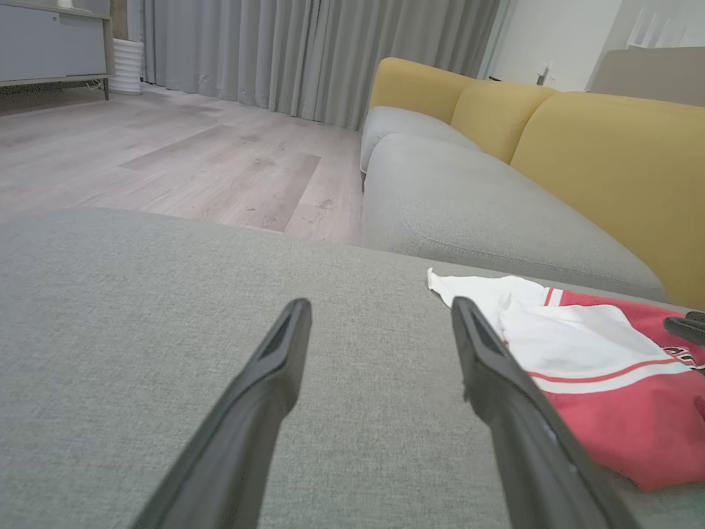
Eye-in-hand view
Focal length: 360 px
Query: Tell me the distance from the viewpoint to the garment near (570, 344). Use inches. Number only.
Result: 9.5
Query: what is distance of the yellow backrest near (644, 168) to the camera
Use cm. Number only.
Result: 81.6
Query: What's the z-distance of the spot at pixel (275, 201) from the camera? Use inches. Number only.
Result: 58.7
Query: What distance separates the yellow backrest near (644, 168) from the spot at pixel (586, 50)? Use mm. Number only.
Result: 1202
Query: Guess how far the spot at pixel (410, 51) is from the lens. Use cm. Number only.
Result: 316.7
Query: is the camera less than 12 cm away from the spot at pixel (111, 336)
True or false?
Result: false
